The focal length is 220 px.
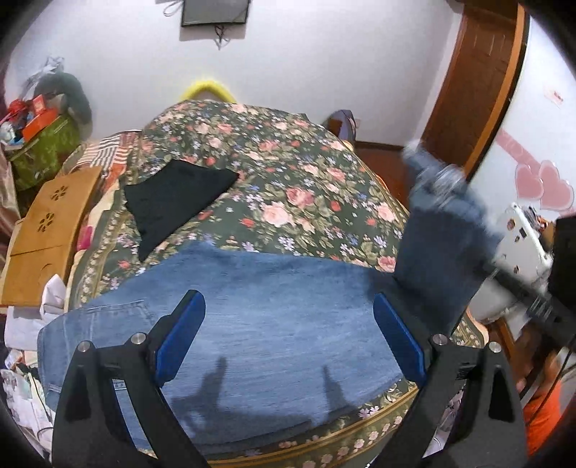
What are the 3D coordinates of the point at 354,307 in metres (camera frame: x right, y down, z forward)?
(0.085, 0.098, 0.267)

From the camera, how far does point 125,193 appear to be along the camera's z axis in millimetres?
418

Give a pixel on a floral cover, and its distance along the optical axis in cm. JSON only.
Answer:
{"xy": [288, 172], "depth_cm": 49.6}

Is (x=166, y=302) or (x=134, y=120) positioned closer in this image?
(x=166, y=302)

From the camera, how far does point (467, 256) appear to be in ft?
0.51

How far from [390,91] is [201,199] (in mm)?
1978

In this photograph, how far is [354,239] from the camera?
0.42 m

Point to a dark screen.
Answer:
(215, 13)

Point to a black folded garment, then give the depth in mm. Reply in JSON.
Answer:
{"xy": [172, 201], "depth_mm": 429}

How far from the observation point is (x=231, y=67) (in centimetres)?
111.5

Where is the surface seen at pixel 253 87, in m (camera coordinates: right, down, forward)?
(-0.243, -0.999, 1.275)

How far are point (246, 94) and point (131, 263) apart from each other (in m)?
1.41

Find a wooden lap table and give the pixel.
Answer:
(47, 230)

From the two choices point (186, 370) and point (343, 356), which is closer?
point (186, 370)

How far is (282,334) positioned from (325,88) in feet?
5.67

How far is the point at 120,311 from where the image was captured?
195mm

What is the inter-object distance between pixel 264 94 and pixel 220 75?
35.2 cm

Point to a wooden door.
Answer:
(475, 83)

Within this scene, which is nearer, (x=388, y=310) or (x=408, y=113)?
(x=388, y=310)

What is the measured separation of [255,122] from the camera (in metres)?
0.67

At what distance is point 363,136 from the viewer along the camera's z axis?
6.167 feet

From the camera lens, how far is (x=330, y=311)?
0.832 ft
